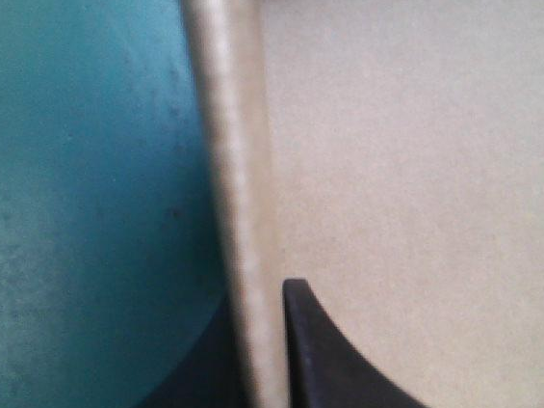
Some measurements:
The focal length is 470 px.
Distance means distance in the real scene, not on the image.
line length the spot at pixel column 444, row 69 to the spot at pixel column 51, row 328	6.9 inches.
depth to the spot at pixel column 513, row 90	7.1 inches.
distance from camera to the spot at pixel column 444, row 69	7.0 inches.
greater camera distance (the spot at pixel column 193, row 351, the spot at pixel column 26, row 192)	The spot at pixel column 26, row 192.
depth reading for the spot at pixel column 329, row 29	6.7 inches.
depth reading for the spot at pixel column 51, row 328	7.2 inches.
